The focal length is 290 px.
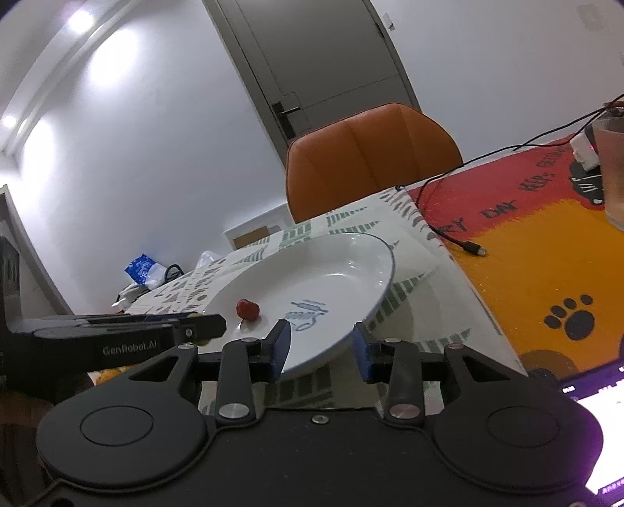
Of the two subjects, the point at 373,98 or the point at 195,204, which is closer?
the point at 373,98

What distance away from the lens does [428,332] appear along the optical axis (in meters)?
0.195

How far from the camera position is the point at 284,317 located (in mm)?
286

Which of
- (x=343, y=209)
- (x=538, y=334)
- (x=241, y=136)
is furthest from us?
(x=241, y=136)

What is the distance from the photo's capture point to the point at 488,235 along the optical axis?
0.269 meters

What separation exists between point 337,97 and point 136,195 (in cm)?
149.1

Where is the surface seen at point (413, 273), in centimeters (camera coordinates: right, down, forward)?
(8.5, 1.4, 25.5)

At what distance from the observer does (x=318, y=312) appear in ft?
0.886

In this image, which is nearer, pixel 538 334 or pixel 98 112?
pixel 538 334

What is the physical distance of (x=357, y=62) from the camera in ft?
4.538

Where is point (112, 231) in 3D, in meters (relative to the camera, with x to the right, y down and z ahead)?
(-1.603, -0.201, 1.832)

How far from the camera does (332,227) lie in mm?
446

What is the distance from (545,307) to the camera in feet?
0.533

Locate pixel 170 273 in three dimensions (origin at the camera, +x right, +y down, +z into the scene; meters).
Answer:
(-1.064, 0.111, 1.874)

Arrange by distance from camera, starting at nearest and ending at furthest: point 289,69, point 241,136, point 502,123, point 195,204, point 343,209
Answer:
point 343,209 → point 502,123 → point 289,69 → point 241,136 → point 195,204

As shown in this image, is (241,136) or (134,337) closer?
(134,337)

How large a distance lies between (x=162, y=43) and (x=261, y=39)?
68.7 centimetres

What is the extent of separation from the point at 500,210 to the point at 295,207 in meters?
0.497

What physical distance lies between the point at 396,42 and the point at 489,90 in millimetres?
806

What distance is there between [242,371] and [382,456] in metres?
0.045

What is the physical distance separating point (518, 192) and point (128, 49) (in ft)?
7.450

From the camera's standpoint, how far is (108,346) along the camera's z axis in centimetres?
11.2

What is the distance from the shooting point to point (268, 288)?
0.330m
